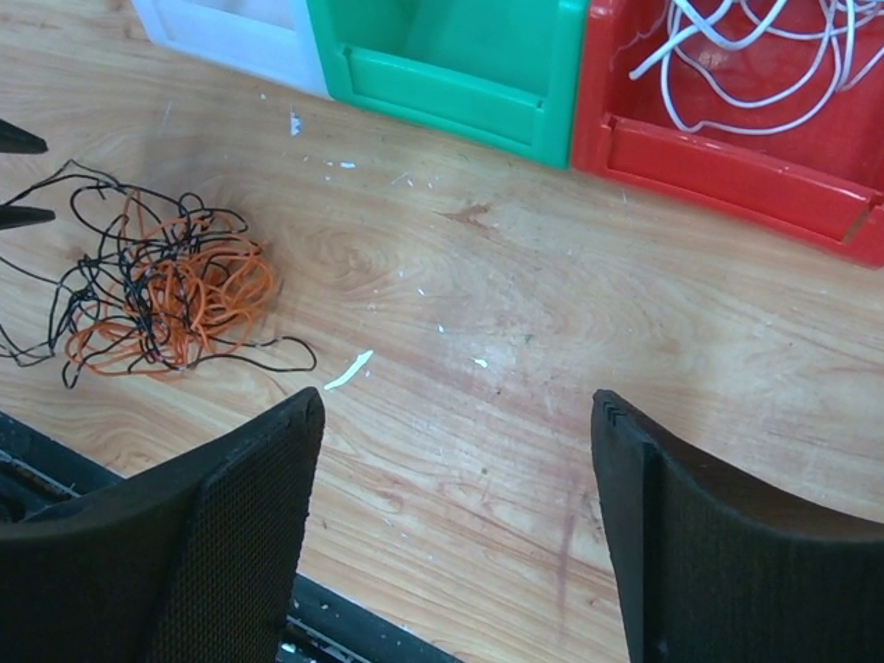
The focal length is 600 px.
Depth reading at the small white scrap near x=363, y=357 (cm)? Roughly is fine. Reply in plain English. Maybe 30 centimeters.
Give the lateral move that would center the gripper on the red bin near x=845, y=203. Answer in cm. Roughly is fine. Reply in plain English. Best guess: 13 centimeters right.
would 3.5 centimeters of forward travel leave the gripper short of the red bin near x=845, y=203 yes
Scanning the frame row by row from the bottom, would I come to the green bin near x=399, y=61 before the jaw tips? No.
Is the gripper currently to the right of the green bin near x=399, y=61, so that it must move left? yes
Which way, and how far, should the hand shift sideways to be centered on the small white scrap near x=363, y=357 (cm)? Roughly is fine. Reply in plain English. Just about 5 centimeters left.
